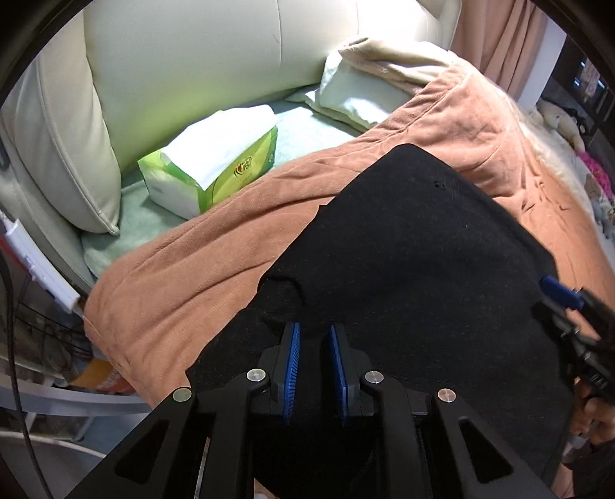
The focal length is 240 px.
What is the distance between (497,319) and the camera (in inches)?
5.11

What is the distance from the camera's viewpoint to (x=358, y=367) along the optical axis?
78 mm

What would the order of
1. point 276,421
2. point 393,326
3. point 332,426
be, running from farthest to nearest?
1. point 393,326
2. point 332,426
3. point 276,421

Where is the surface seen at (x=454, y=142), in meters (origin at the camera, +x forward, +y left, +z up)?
(0.276, -0.208, 0.158)

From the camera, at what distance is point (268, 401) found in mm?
64

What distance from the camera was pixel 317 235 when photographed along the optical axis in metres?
0.158

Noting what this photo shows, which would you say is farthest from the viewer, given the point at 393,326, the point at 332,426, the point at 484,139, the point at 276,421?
the point at 484,139

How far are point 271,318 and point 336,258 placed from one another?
0.052 metres

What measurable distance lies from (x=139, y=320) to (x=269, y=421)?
5.57 inches

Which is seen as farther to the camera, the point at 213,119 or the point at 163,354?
the point at 213,119

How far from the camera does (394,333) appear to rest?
12.3cm

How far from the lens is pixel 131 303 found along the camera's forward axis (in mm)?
148

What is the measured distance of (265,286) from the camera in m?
0.139

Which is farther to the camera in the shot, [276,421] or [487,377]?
[487,377]

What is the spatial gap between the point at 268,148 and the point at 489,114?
0.346m

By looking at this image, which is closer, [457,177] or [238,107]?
[457,177]

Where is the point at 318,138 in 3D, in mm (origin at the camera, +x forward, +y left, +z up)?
(348, -16, 174)

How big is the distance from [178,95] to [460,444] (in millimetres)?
360

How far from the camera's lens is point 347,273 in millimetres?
139

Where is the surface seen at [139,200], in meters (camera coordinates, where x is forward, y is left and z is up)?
(0.218, 0.184, 0.059)

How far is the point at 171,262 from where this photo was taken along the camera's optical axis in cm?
17.2

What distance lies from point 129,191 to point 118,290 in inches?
5.34

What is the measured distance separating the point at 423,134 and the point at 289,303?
298 millimetres
